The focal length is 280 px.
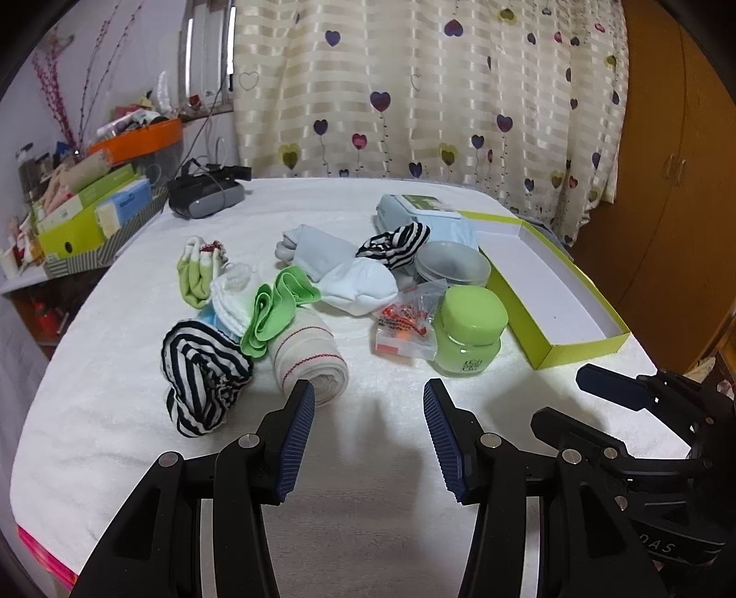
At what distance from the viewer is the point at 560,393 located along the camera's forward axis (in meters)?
0.205

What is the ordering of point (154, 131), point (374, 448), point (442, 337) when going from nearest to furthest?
point (374, 448)
point (442, 337)
point (154, 131)

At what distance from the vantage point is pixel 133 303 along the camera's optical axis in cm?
25.3

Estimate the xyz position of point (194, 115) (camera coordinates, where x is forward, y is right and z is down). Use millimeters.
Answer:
(576, -518, -588)

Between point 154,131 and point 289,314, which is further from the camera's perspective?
point 154,131

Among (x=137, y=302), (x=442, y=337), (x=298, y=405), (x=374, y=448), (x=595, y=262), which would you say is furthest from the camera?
(x=595, y=262)

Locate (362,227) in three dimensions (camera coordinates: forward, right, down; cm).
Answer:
(40.5, -0.8, -12.5)

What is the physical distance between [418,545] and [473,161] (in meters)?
0.925

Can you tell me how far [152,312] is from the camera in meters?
0.246

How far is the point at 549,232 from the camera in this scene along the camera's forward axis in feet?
2.526

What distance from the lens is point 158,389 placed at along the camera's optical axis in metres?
0.181

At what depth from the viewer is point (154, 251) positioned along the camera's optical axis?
1.111 feet

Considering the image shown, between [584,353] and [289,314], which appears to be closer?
[289,314]

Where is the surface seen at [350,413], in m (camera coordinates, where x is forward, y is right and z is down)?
(0.190, -0.012, 0.071)

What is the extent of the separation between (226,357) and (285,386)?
0.053m

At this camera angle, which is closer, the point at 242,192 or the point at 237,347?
the point at 237,347

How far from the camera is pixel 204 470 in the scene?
6.6 cm

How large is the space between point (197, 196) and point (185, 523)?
49.8 centimetres

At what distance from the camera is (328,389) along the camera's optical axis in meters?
0.177

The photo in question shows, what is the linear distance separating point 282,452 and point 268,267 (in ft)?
0.906

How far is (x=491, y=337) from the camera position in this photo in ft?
0.613

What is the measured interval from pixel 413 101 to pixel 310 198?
1.415ft

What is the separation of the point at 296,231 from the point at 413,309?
0.153 metres
